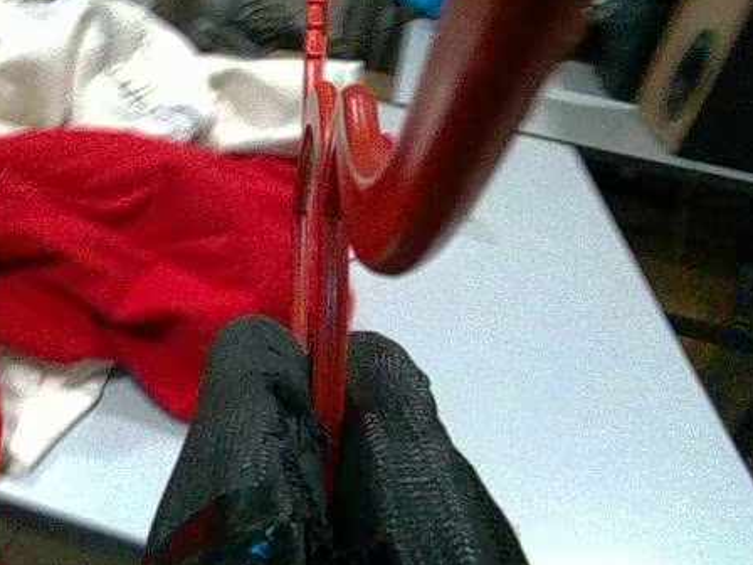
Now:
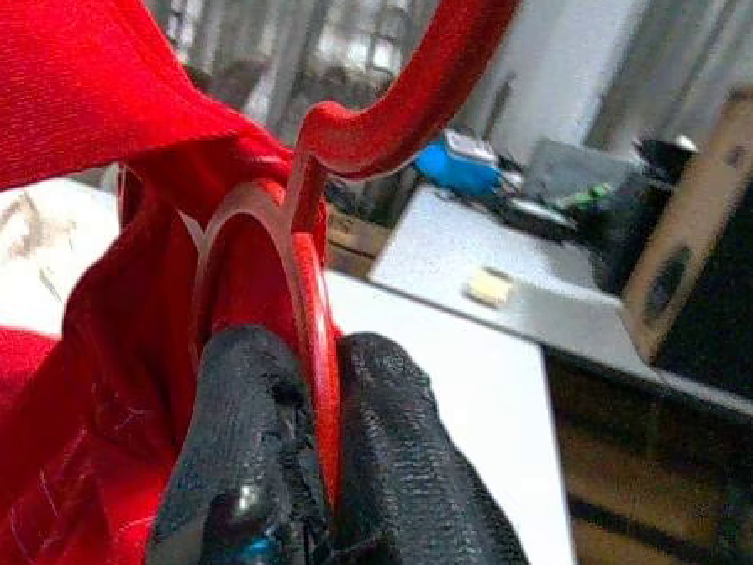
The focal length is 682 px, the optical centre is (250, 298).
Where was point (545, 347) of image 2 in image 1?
[578, 147]
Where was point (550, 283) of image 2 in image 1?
[563, 94]
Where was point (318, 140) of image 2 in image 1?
on the gripper
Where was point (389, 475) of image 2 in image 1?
on the gripper
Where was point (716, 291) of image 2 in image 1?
[743, 70]
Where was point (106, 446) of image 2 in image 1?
hidden
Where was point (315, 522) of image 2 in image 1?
on the gripper
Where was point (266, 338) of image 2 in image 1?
on the gripper
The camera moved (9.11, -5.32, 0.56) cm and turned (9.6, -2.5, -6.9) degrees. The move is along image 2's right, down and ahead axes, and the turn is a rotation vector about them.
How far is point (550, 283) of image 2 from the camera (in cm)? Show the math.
Same point in image 1: (563, 94)
Lens distortion: small
Corrected for the turn = (563, 94) rotated by (-9.6, 2.5, 6.9) degrees = (605, 250)
Shift in x = 605 - 550 = 55 px
Pixels from centre = 605 - 250 = 355 px
Depth = (focal length * move right - pixels from centre * move ahead) / shift = (682 * 9.11 - 355 * 0.56) / 55 = (6213.02 - 198.8) / 55 = 6014.22 / 55 = 109.3 cm
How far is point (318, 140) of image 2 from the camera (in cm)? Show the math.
Same point in image 1: it moves with the camera, so can't triangulate
Depth ≈ 7.8 cm
